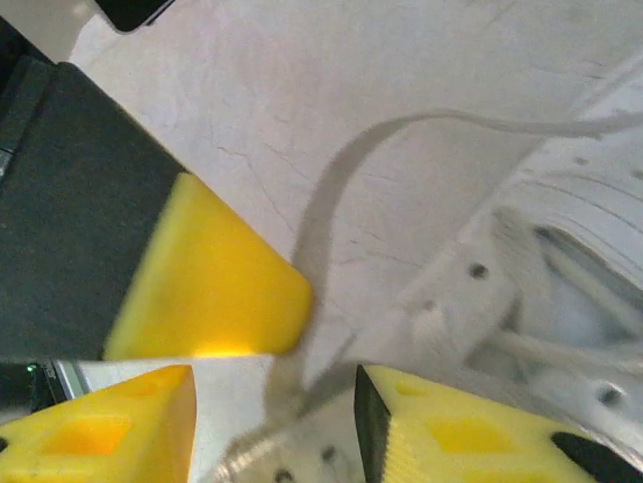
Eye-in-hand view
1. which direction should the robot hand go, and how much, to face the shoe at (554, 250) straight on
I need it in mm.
right: 58; up: 24
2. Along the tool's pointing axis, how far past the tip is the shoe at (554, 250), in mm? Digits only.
15
